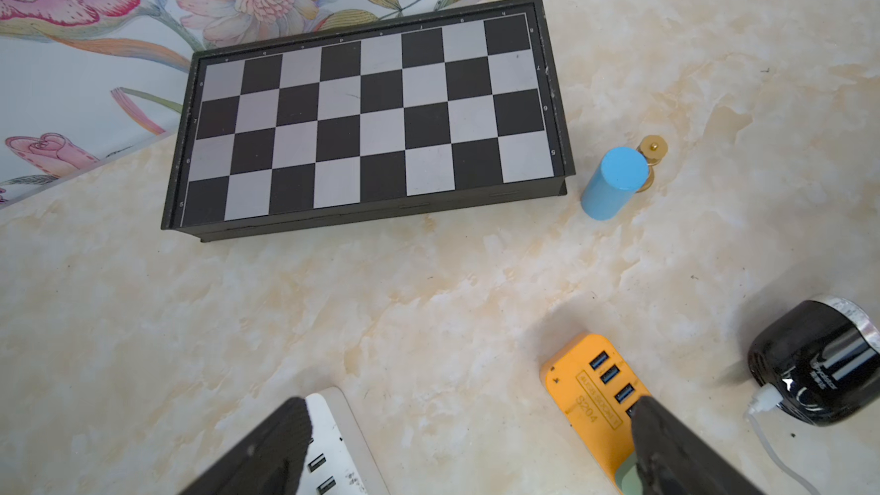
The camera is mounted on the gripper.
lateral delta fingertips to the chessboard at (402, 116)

left: 2.2 in

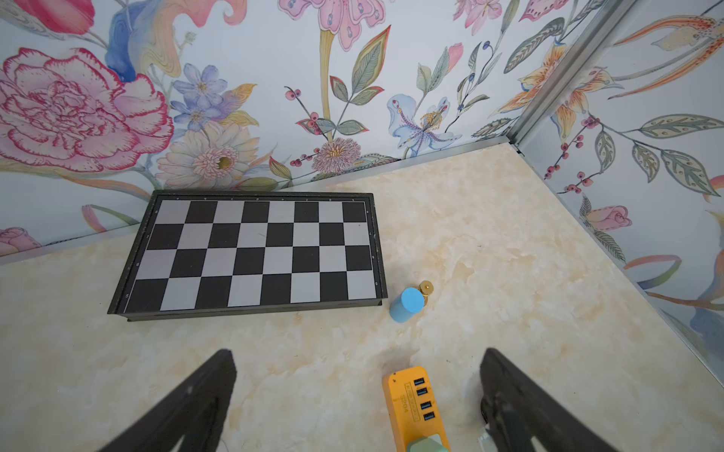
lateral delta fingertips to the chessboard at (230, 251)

left: 6.5 in

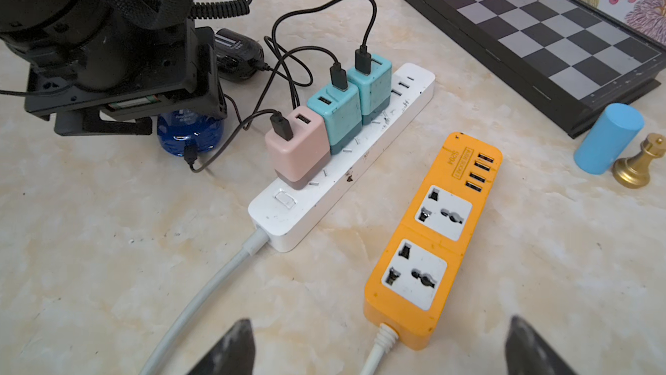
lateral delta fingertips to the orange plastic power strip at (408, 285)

right: 0.7 in

